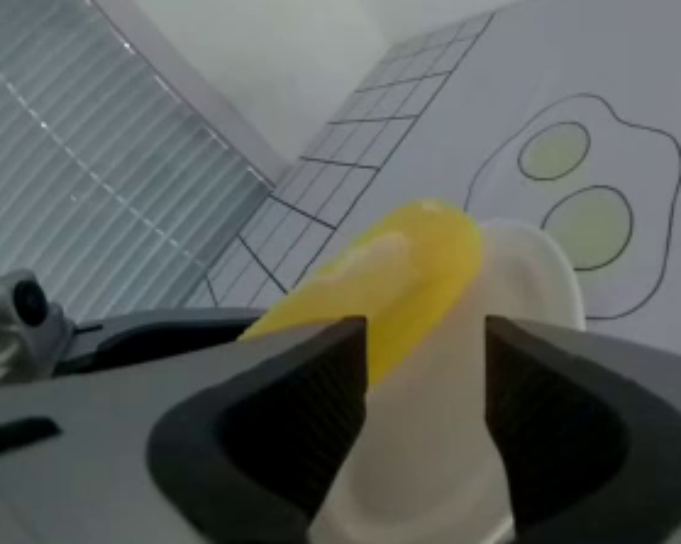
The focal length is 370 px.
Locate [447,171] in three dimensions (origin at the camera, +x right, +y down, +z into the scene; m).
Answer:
(0.076, -0.069, 0.249)

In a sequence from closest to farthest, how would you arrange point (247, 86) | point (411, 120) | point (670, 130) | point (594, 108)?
point (670, 130) → point (594, 108) → point (411, 120) → point (247, 86)

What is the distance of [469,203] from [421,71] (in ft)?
0.812

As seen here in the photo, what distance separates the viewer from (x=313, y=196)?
0.401 meters

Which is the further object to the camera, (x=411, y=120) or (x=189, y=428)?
(x=411, y=120)

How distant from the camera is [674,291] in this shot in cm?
10.9

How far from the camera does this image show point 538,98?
210 millimetres

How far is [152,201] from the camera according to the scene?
48.3 cm

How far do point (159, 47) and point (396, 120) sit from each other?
1.040 ft

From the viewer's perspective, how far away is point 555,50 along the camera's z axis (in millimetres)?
216

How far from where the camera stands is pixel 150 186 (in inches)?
18.73

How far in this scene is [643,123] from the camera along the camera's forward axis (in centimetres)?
14.0

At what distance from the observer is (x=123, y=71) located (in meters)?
0.411

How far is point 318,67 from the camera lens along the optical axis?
487mm

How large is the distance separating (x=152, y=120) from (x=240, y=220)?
7.10 inches

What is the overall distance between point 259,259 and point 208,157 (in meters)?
0.190

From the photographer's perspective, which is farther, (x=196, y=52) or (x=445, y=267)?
(x=196, y=52)

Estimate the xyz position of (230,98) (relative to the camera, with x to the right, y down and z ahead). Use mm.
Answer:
(-155, -218, 455)

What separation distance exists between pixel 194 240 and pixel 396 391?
0.411m

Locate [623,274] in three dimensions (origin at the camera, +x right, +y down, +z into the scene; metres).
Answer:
(0.114, 0.009, 0.128)

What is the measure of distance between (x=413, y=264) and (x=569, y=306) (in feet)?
0.212

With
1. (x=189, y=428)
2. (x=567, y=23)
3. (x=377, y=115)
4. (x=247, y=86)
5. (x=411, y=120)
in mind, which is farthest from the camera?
(x=247, y=86)

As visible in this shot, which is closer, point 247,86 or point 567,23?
point 567,23
